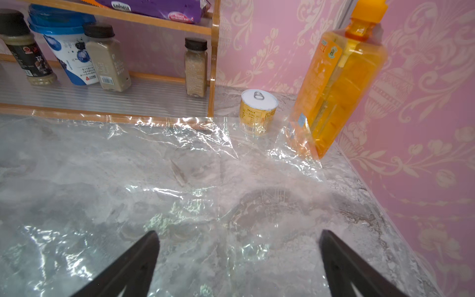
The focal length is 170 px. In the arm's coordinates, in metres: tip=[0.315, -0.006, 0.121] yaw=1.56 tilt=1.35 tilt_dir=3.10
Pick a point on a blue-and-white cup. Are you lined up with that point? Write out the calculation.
Blue-and-white cup: pixel (68, 55)
Where the gripper would land if lowered straight down: (221, 293)
Error right in the picture ~ -0.306 m
Error up in the picture ~ 0.283 m
Picture right, in the arm's axes = (cos(yaw), sin(yaw)) = (cos(1.56), sin(1.56)) = (0.011, 1.000)
Picture up, in the arm's axes = (-sin(yaw), cos(yaw)) = (-1.000, 0.011)
Move = error right * picture right + error up * picture up = -0.306 * (0.011, 1.000) + 0.283 * (-1.000, 0.011) = (-0.286, -0.303) m
New position = tip + move = (0.315, -0.006) + (-0.286, -0.303) = (0.029, -0.309) m
Distance to move = sqrt((-0.286)**2 + (-0.303)**2) = 0.417 m
Lined up (within 0.02 m)? 0.417 >= 0.02, so no
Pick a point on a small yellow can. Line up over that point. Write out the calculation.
Small yellow can: pixel (258, 113)
Where the gripper would land if lowered straight down: (221, 293)
Error right in the picture ~ 0.047 m
Error up in the picture ~ 0.241 m
Picture right, in the arm's axes = (cos(yaw), sin(yaw)) = (cos(1.56), sin(1.56)) = (0.011, 1.000)
Picture up, in the arm's axes = (-sin(yaw), cos(yaw)) = (-1.000, 0.011)
Move = error right * picture right + error up * picture up = 0.047 * (0.011, 1.000) + 0.241 * (-1.000, 0.011) = (-0.240, 0.050) m
New position = tip + move = (0.315, -0.006) + (-0.240, 0.050) = (0.075, 0.044) m
Distance to move = sqrt((-0.240)**2 + 0.050**2) = 0.245 m
Lined up to begin with (within 0.02 m)? 0.245 >= 0.02, so no
